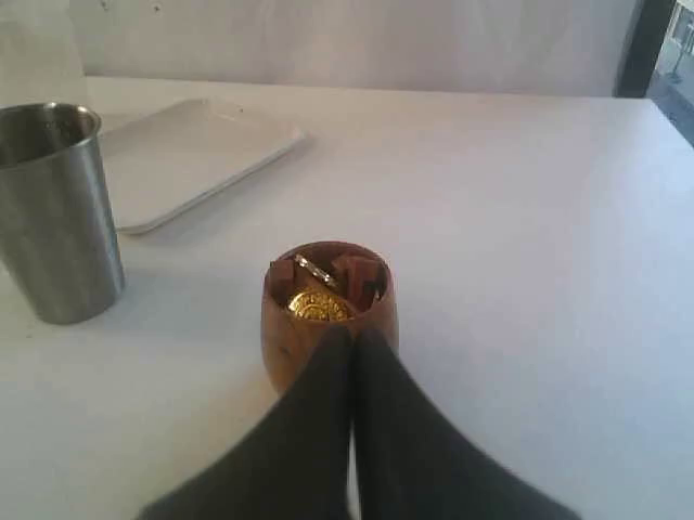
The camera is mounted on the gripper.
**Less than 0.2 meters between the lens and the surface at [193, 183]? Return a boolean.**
false

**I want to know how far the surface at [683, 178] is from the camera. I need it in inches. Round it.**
20 inches

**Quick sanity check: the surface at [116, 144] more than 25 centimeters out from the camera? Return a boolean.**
true

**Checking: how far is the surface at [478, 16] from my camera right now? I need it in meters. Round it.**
0.64 meters

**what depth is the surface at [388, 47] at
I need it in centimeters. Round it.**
68 centimeters

